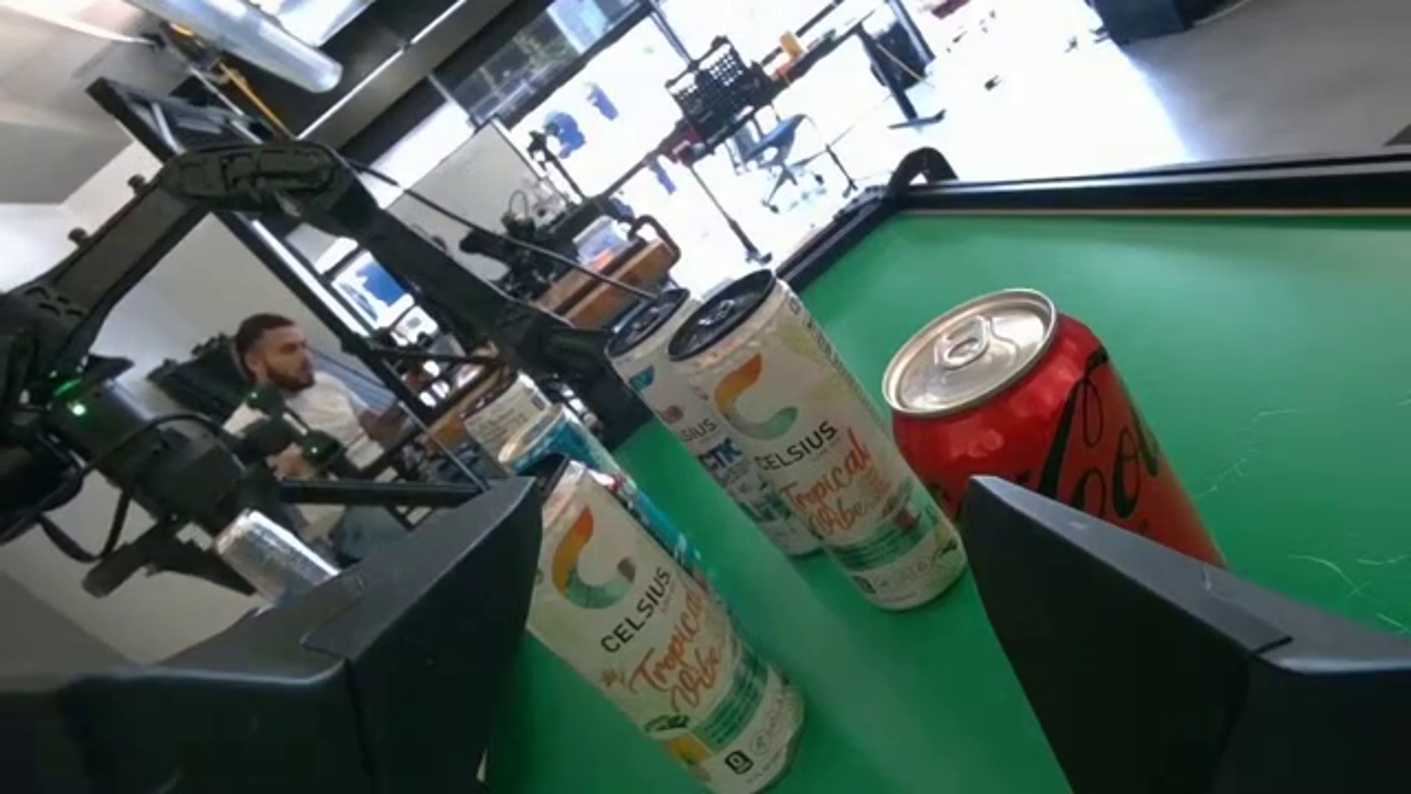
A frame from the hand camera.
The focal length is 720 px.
> Does moving the red can at pixel [1002, 384] to the image centre require decreasing its x-coordinate?
Options: no | yes
yes
> For a person facing the camera, which one is on their right, the red can at pixel [1002, 384] or the silver can at pixel [752, 351]?
Options: the red can | the silver can
the silver can
